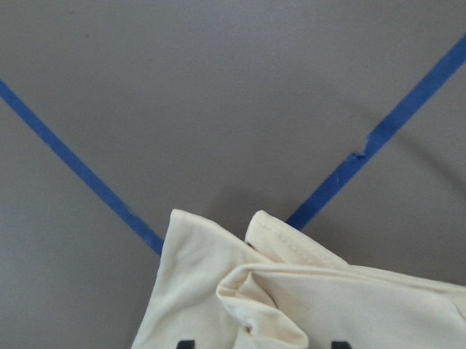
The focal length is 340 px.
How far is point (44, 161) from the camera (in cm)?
24.4
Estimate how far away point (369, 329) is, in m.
0.17
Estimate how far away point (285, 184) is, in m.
0.20
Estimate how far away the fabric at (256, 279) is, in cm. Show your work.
True size ≈ 15.2 cm
Opposite edges: (156, 279), (426, 279)
Size in pixels = 426 - 156 = 270 px
Distance = focal length · true size / size in pixels = 340 · 15.2 / 270 = 19.1 cm
